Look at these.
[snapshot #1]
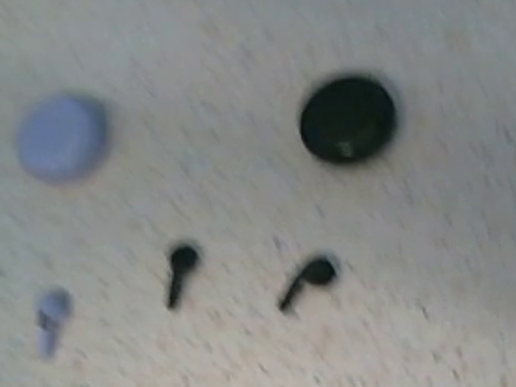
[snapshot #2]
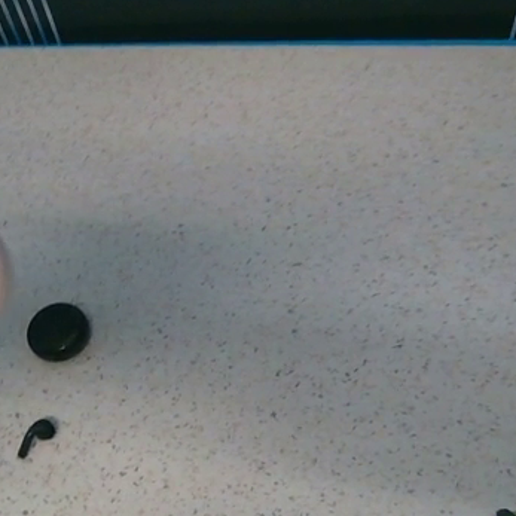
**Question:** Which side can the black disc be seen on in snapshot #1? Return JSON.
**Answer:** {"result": "right"}

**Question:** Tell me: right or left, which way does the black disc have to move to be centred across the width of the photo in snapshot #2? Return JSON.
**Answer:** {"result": "right"}

